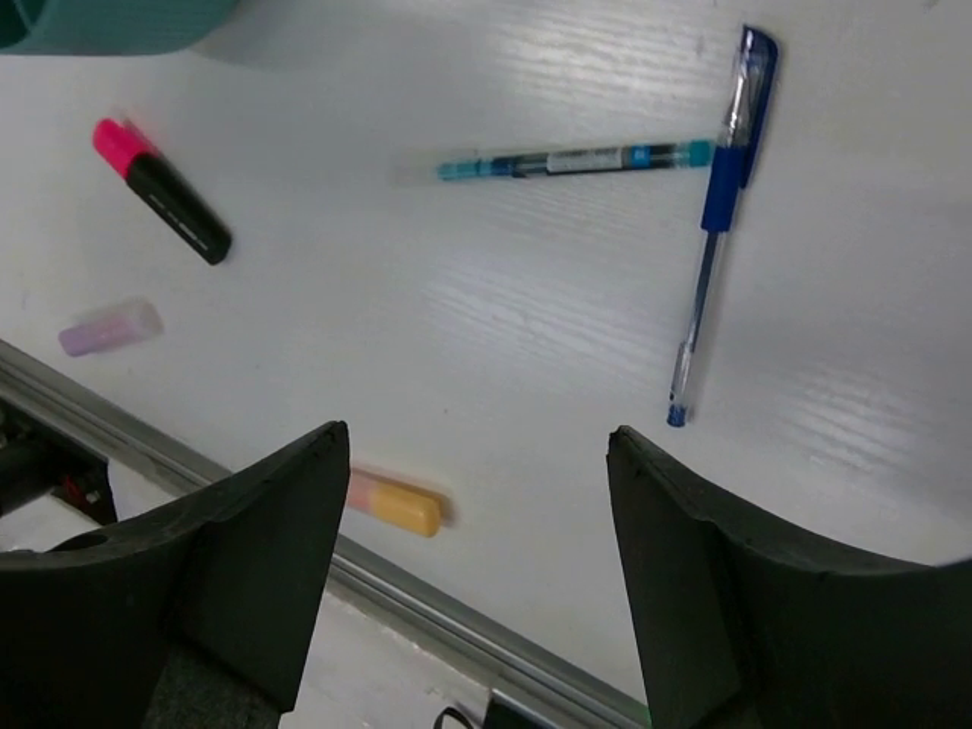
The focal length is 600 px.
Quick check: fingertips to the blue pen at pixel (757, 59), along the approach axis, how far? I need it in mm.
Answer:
The blue pen at pixel (757, 59) is 118 mm ahead.
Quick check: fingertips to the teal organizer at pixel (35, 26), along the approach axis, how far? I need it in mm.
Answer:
The teal organizer at pixel (35, 26) is 153 mm ahead.
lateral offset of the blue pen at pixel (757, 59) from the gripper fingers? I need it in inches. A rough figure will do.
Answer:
Maybe 4 in right.
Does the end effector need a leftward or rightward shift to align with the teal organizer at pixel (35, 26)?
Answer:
Left, I think.
